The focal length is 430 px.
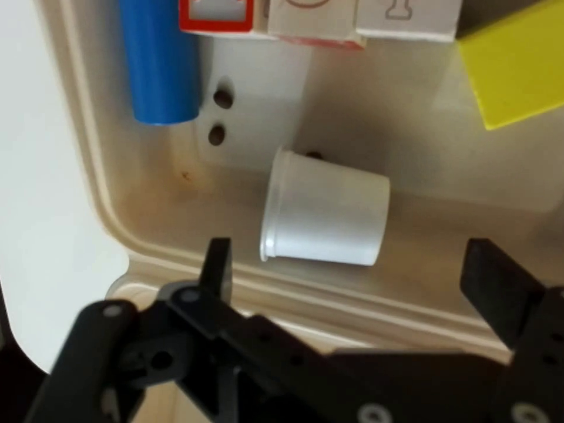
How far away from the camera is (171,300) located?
0.369 ft

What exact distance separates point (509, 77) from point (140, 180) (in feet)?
0.54

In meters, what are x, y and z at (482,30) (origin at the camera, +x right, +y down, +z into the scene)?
(0.059, -0.053, 0.130)

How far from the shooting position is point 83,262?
0.30 m

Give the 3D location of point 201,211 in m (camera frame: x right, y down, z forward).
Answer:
(-0.042, 0.000, 0.222)

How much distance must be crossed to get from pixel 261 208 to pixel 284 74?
68mm

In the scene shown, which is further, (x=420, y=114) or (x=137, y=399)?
(x=420, y=114)

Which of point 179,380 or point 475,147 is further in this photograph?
point 475,147

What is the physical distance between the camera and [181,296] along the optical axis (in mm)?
113

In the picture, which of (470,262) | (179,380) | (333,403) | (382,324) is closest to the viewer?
(333,403)

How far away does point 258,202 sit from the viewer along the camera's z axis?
8.66 inches

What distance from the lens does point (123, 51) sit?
18.9cm

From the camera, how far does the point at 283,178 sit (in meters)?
0.16

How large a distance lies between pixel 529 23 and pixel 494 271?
0.07 meters

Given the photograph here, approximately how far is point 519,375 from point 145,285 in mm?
171

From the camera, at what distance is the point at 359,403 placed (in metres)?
0.07

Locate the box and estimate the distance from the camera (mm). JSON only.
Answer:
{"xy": [450, 164], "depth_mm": 179}

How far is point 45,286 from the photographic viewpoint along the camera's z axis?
326mm

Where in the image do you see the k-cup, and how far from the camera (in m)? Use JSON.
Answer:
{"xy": [329, 208], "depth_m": 0.157}
